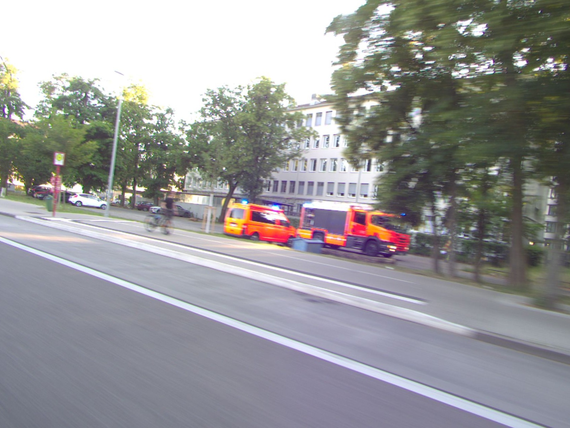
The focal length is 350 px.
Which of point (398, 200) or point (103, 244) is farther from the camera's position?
point (398, 200)

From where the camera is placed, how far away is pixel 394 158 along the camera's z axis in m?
14.2

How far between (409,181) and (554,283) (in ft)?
25.3

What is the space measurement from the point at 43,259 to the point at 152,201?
189 ft

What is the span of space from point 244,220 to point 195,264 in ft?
30.3

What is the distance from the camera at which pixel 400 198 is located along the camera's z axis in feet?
43.7

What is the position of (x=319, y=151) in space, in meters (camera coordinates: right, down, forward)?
(4.87, -8.52, 49.90)

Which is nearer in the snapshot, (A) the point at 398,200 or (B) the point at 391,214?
(A) the point at 398,200

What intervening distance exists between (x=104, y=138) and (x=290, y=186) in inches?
972

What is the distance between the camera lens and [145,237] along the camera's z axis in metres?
13.5

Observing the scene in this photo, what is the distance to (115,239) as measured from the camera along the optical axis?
1272cm

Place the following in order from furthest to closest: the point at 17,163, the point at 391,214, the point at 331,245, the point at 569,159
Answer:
the point at 17,163 → the point at 331,245 → the point at 391,214 → the point at 569,159

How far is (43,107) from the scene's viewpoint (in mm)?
53212

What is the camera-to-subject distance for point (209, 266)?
32.4ft

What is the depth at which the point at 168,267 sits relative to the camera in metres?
8.98

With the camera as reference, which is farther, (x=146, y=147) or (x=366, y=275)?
(x=146, y=147)

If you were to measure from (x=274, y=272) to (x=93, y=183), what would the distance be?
137 feet

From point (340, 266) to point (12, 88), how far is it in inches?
2100

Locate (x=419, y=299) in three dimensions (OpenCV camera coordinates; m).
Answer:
(2.99, 1.83, 7.60)

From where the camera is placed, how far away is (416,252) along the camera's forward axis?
28886mm

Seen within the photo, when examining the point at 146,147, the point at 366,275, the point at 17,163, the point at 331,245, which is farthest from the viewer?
the point at 146,147

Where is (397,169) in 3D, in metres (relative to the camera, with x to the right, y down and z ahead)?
(4.36, -1.65, 13.40)

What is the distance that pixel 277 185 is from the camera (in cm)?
5596
